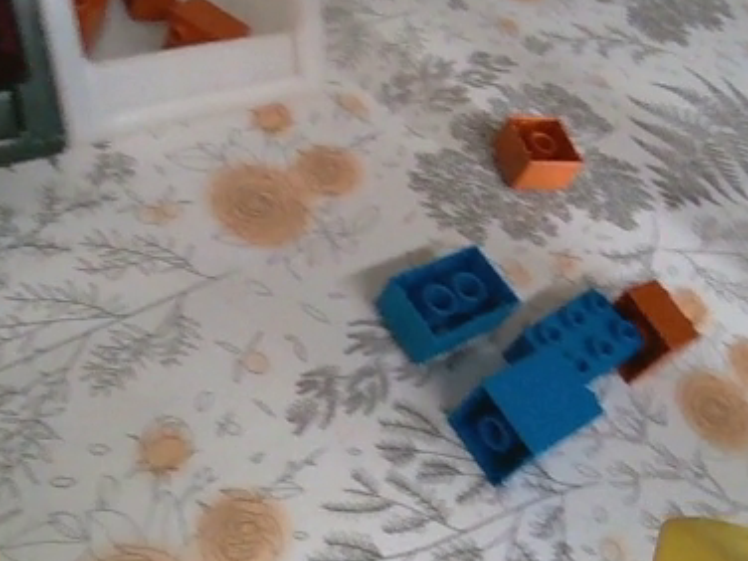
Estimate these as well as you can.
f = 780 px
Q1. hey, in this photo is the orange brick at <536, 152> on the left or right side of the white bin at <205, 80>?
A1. Right

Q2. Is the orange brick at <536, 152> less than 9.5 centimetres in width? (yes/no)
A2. Yes

